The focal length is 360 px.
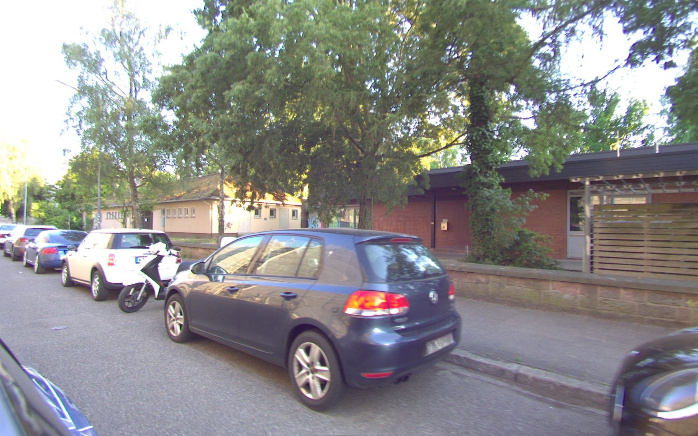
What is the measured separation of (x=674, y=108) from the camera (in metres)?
7.62

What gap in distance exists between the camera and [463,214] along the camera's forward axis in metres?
21.0

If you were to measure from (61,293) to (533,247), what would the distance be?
11.2m

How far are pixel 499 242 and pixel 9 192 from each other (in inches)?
2595

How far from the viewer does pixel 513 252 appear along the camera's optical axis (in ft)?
32.6

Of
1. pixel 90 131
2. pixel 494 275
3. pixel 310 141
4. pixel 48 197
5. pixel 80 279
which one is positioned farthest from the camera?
pixel 48 197

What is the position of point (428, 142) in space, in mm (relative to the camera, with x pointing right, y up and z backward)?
(4698, 3968, -20050)

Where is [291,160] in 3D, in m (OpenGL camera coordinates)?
(-1.51, 1.58, -10.50)

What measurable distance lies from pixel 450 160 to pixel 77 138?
50569 mm

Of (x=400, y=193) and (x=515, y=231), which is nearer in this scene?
(x=400, y=193)

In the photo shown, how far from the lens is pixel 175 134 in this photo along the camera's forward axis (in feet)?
34.7

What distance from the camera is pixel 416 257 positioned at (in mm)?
3619

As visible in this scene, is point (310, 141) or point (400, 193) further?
point (310, 141)

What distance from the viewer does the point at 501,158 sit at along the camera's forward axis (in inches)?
413

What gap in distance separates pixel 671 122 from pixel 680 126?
0.76 metres

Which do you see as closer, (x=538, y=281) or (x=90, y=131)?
(x=538, y=281)

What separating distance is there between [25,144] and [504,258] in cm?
6998

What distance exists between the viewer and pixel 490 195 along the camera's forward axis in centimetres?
957

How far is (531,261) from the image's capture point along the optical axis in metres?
9.96

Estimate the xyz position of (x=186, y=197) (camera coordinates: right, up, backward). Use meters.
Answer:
(-13.36, 1.60, -30.92)

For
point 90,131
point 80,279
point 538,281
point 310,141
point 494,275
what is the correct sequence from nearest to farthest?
point 538,281 → point 494,275 → point 80,279 → point 310,141 → point 90,131

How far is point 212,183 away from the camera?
3262 cm

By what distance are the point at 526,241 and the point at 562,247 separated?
622 cm
